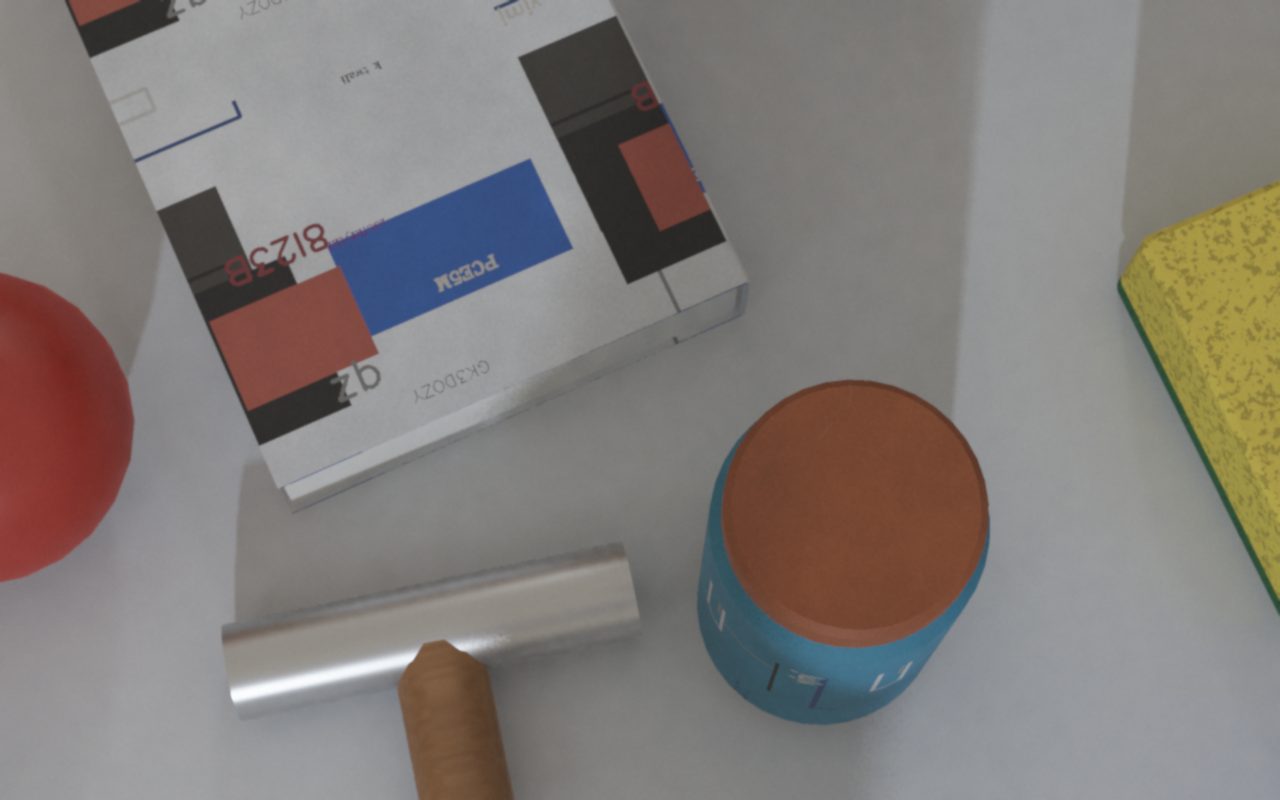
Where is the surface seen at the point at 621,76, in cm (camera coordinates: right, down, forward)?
(-0.5, -9.0, 74.9)

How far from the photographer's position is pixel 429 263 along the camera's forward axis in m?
0.73

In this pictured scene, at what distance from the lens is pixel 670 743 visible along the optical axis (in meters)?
0.73

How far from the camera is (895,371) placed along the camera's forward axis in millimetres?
761

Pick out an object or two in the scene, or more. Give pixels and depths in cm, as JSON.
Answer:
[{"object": "jar", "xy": [840, 550], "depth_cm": 61.4}]

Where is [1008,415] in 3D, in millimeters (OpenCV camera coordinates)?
(104, 4, 758)

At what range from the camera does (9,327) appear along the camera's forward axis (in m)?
0.69

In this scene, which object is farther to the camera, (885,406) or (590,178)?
(590,178)

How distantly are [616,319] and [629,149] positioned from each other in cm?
4.9

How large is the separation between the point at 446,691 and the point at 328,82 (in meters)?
0.17

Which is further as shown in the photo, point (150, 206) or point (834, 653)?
point (150, 206)

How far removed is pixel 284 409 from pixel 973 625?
0.20m

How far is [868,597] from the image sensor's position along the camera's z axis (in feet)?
2.00

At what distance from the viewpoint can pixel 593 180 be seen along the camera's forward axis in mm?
741

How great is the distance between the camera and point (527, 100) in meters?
0.75

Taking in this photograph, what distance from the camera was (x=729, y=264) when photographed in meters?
0.73

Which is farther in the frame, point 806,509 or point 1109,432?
point 1109,432

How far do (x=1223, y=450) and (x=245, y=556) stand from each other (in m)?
0.27
